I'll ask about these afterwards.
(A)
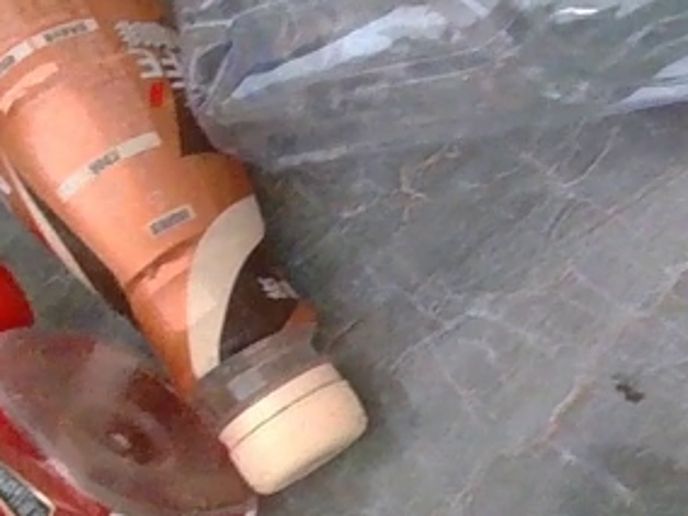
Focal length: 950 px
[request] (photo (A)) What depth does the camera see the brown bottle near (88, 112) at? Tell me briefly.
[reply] Looks like 0.223 m.
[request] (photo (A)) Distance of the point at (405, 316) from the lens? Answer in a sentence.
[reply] That's 0.238 m.
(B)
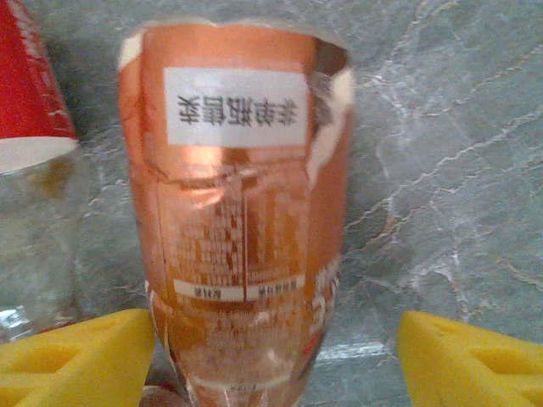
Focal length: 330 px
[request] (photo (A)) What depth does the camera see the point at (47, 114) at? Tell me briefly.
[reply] Maybe 0.224 m.
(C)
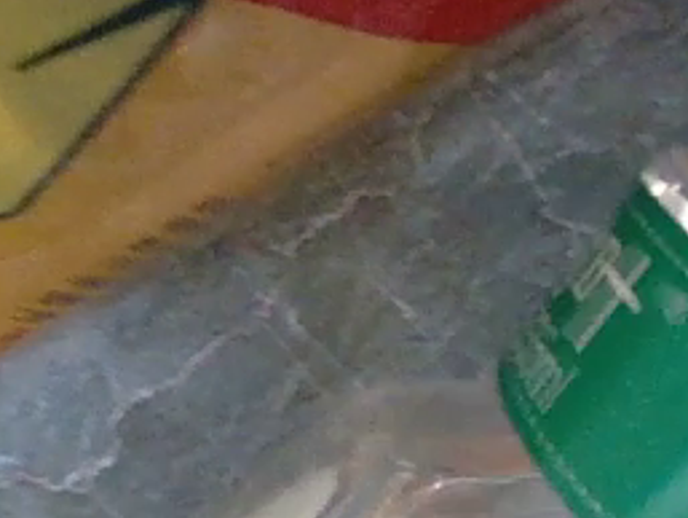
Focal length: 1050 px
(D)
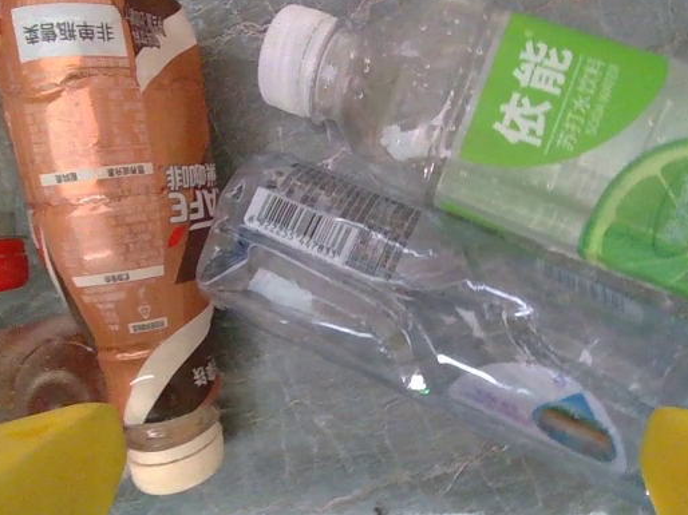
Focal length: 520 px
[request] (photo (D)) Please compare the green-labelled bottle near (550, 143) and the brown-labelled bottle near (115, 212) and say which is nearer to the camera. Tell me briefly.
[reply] Looks like the green-labelled bottle.
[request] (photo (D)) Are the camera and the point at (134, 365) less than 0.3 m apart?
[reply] Yes.
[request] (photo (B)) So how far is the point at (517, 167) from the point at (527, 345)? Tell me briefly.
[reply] Looks like 0.069 m.
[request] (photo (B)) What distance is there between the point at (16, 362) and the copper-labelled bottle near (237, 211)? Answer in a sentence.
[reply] I'd say 0.052 m.
